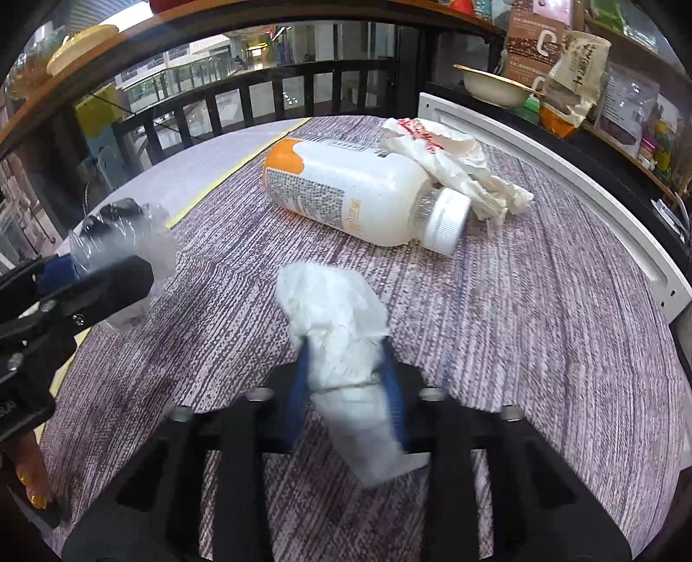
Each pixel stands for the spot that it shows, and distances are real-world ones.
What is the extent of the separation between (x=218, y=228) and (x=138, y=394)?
144mm

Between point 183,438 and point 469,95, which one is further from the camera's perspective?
point 469,95

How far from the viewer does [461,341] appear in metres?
0.135

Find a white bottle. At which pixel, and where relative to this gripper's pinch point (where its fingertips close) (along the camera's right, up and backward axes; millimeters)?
(346, 186), offset (-2, 90, -16)

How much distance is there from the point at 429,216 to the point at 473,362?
83 mm

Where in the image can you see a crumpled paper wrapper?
[450,151]

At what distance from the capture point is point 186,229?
20.4 cm

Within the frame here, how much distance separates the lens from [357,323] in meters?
0.115

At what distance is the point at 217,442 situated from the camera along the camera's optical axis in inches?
2.53

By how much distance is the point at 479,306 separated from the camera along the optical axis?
0.489ft

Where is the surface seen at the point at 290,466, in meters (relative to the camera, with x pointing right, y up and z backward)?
(-0.025, -0.084, -0.097)

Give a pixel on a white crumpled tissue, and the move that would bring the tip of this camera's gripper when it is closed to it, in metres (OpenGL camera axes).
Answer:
(337, 320), offset (-0.005, 0.019, 0.015)

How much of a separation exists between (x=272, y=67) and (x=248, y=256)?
1.088 meters

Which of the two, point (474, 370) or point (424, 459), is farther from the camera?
point (474, 370)

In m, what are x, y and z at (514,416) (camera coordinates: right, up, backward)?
(0.052, -0.042, -0.063)

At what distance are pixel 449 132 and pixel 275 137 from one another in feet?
0.800

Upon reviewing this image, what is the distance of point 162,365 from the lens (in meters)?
0.125

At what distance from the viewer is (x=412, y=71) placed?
89.0cm

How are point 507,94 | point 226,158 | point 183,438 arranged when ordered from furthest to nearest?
point 507,94 → point 226,158 → point 183,438

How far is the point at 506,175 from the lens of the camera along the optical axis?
26.2 centimetres
